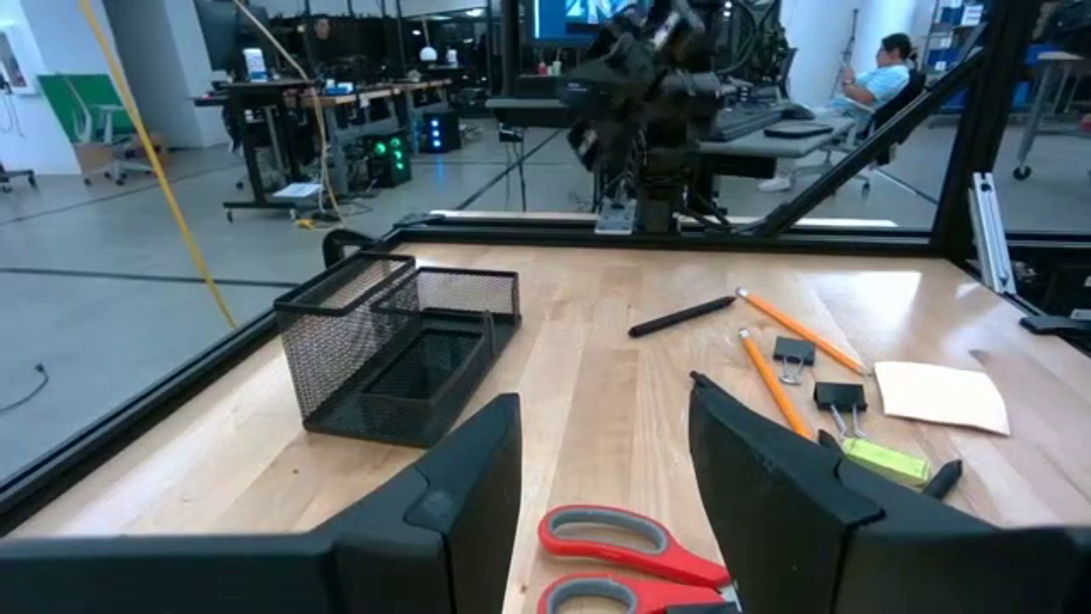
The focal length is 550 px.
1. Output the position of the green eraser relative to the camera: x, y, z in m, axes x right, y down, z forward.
(0.218, 0.095, 0.330)
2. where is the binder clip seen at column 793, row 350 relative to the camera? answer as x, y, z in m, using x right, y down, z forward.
(0.202, 0.032, 0.455)
